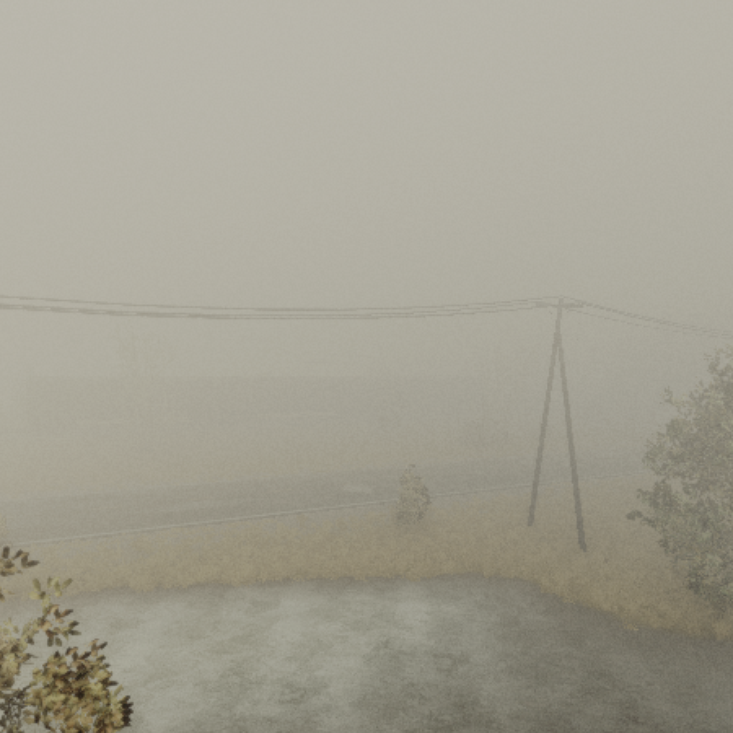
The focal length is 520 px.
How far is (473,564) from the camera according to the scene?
76.4 feet

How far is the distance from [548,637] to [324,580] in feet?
28.3

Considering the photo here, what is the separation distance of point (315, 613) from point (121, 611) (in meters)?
7.14

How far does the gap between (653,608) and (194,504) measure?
22404 millimetres

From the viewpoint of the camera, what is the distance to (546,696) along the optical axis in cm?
1497

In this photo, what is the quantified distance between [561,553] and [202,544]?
17049 millimetres

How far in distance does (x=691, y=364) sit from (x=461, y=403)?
1130 inches

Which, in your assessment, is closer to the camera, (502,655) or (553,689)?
(553,689)

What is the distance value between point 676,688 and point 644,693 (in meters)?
1.17

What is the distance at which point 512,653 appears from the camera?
669 inches

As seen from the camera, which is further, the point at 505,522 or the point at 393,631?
the point at 505,522

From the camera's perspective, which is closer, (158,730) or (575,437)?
(158,730)

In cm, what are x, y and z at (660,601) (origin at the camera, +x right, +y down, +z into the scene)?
(1137, 934, 2075)

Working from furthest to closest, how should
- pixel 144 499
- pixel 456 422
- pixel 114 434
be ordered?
pixel 456 422 > pixel 114 434 > pixel 144 499

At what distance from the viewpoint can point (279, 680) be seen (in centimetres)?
1477

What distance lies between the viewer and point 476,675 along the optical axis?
15713mm

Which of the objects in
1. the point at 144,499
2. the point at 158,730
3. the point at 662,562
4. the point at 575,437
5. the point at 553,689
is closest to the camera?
the point at 158,730

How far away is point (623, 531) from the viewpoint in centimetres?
2813

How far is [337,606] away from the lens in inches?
760

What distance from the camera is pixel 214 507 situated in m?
28.2
